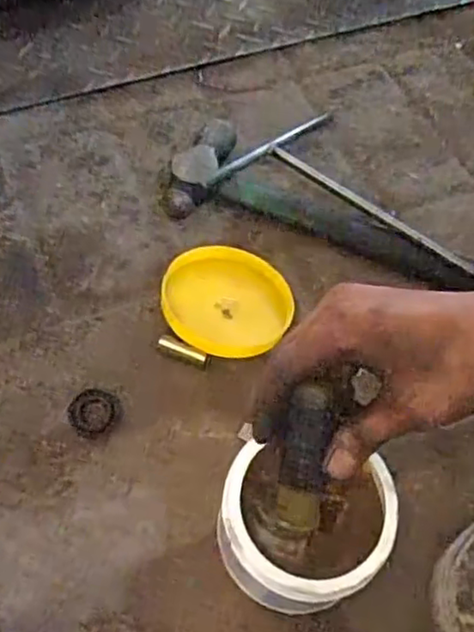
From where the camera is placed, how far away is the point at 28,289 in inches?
21.32

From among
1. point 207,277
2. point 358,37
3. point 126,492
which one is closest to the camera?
point 126,492

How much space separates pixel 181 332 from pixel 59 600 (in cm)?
20.1

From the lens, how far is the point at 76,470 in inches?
18.18

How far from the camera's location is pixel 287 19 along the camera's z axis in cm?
75.1

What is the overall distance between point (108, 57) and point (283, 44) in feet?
0.654

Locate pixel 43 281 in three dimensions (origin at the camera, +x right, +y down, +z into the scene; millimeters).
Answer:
(-166, -30, 548)

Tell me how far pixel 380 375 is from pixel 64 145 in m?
0.441

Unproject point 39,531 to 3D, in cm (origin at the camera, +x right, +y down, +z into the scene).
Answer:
(-13.5, 14.7, 44.1)

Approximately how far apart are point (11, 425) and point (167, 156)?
30.4 centimetres

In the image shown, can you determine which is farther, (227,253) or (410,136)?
(410,136)

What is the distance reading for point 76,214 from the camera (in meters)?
0.591

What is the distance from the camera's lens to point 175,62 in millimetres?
708

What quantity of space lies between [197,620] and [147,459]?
0.112 m

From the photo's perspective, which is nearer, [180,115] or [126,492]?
[126,492]

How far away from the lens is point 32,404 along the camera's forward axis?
0.487 metres

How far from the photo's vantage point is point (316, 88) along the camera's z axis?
699 mm

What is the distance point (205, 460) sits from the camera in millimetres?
473

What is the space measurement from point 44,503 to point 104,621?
8.8 centimetres

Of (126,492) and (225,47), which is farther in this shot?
(225,47)

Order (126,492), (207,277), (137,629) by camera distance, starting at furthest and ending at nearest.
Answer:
(207,277)
(126,492)
(137,629)

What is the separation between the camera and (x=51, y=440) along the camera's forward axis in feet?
1.548

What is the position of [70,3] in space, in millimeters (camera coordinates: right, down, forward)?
(-179, -336, 682)
